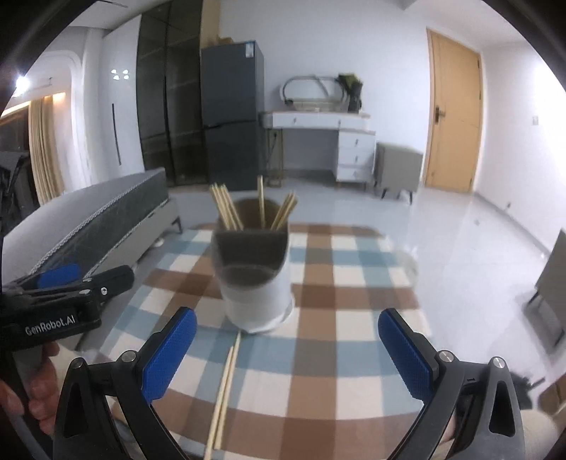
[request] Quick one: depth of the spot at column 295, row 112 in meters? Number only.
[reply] 1.59
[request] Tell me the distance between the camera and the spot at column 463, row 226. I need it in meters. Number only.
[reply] 1.40
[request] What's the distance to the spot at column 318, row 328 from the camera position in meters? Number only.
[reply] 0.33
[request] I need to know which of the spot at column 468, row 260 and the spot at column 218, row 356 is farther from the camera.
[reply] spot at column 468, row 260
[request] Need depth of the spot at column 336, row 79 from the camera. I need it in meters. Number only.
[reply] 1.70
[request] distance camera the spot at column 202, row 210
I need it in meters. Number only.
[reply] 1.62
